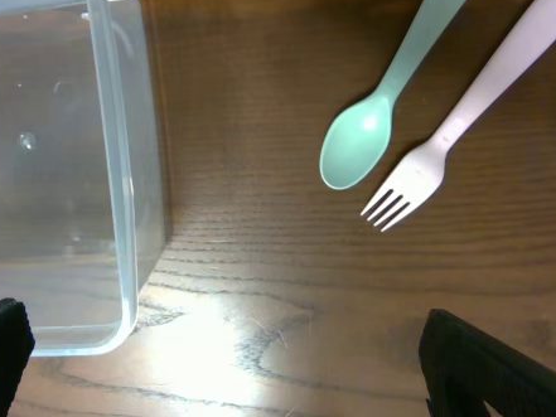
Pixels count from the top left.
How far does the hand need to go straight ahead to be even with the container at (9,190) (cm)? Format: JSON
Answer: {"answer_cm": 17.1}
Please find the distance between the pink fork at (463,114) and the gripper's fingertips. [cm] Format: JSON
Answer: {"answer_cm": 20.5}
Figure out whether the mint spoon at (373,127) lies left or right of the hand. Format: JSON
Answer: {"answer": "right"}
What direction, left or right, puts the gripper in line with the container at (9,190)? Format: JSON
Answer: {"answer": "left"}
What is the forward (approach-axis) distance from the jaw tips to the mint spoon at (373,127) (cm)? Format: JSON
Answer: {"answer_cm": 15.1}
